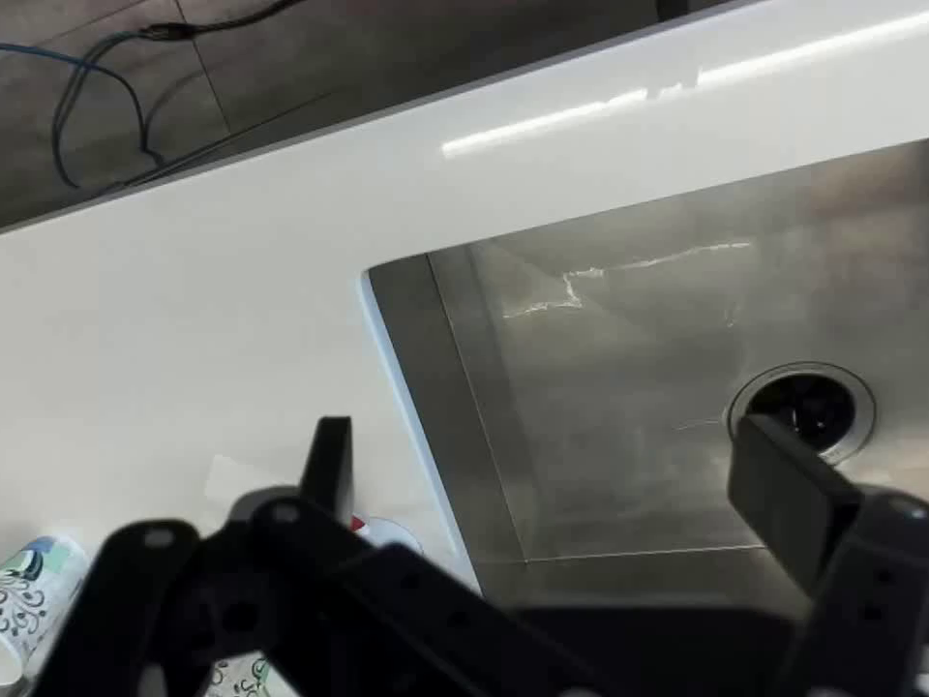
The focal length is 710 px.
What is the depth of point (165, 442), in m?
0.58
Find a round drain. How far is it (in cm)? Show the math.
Position in the image: (810, 395)
Opposite edges: (741, 390), (872, 425)
Size in pixels = sqrt((872 - 741)^2 + (425 - 390)^2) = 136 px
Physical size: about 11.4 cm
Distance = focal length * physical size / size in pixels = 710 * 11.4 / 136 = 59.5 cm
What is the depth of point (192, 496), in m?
0.60
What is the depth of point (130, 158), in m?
1.42
